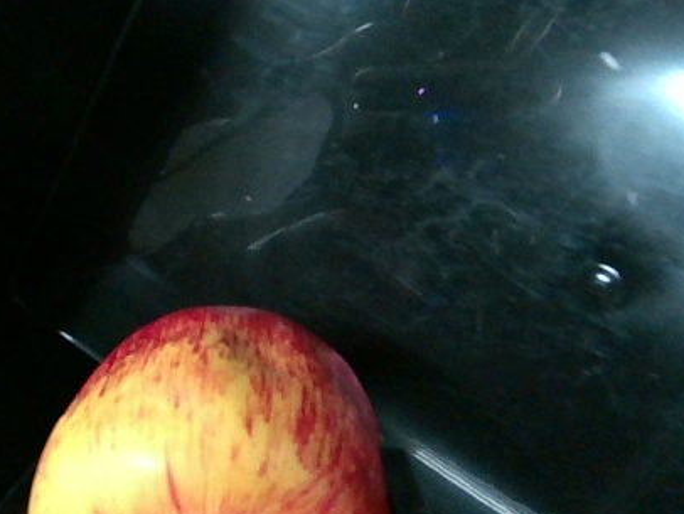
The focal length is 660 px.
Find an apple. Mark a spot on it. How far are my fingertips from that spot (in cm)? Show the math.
Where the fingertips would meet: at (225, 495), depth ~ 16.4 cm
Apple: at (211, 494), depth ~ 10.7 cm
Forward = object depth - fingertip depth = 10.7 - 16.4 = -5.7 cm
Right of the fingertips ~ 0.1 cm
Down from the fingertips ~ -2.2 cm
Total distance = sqrt(forward**2 + right**2 + down**2) = sqrt((-5.7)**2 + 0.1**2 + (-2.2)**2) = 6.1 cm
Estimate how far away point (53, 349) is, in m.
0.21
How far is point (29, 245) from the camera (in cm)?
21.6
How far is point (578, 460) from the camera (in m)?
0.18
